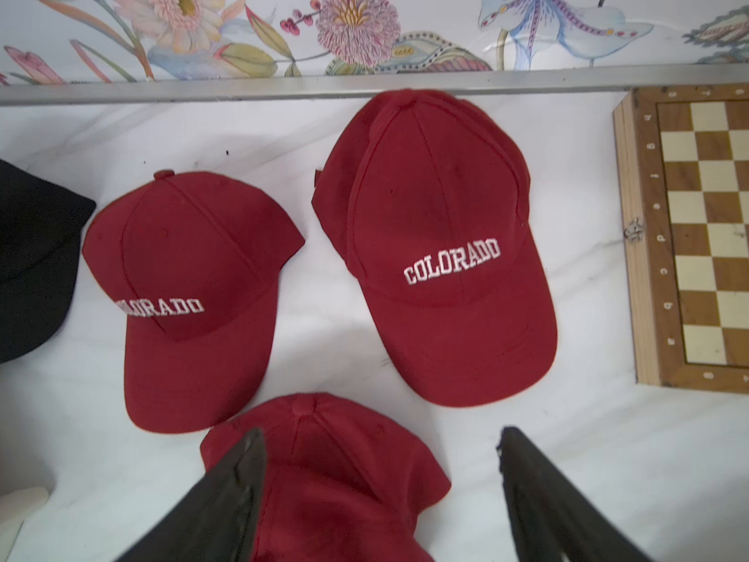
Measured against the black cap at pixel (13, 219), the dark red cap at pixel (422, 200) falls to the right in the image.
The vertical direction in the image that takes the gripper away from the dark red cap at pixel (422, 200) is down.
